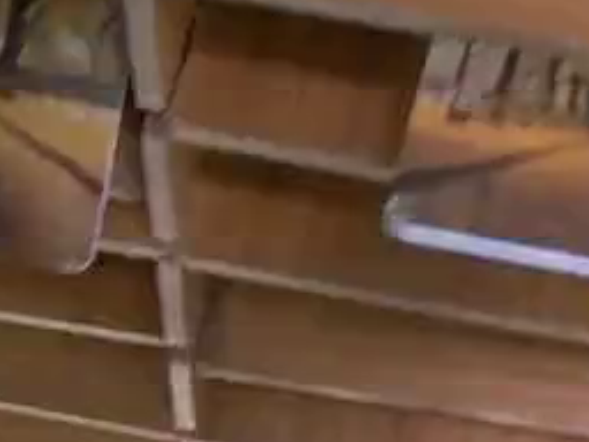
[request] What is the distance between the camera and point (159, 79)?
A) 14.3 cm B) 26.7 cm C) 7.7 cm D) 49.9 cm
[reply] A) 14.3 cm
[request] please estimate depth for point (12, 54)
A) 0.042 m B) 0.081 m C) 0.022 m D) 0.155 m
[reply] D) 0.155 m
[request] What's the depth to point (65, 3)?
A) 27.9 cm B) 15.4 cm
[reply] B) 15.4 cm
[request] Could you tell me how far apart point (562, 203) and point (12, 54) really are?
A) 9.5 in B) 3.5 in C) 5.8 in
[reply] B) 3.5 in
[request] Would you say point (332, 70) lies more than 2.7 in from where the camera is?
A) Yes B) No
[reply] A) Yes
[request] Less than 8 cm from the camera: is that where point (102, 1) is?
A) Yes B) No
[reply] B) No
